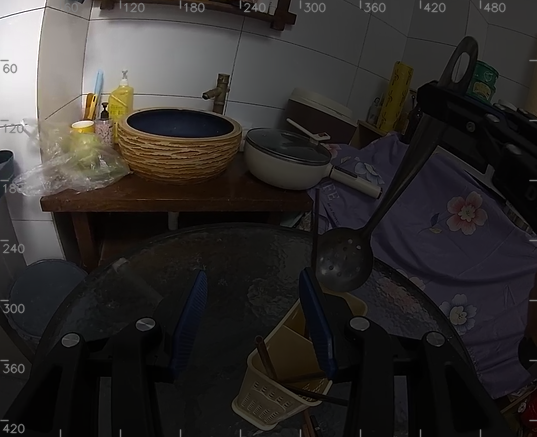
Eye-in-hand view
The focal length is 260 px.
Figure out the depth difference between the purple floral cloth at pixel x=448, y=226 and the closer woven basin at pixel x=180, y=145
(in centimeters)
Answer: 18.3 centimetres.
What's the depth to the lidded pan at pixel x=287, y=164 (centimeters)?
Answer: 73.6 centimetres.
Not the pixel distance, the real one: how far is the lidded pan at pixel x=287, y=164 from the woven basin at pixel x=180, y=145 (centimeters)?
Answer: 30.2 centimetres.
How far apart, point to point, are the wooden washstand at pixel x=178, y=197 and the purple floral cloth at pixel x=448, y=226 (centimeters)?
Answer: 89.8 centimetres.
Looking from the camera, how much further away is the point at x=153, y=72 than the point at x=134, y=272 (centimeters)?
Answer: 38.9 centimetres.
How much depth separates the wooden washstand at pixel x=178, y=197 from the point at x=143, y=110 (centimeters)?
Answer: 12.2 centimetres.
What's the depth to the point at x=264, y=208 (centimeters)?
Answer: 76.7 centimetres.
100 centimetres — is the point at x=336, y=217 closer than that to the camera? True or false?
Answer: True.
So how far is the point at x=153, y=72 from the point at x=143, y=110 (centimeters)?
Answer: 18.4 centimetres.
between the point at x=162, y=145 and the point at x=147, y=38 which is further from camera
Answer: The point at x=147, y=38.
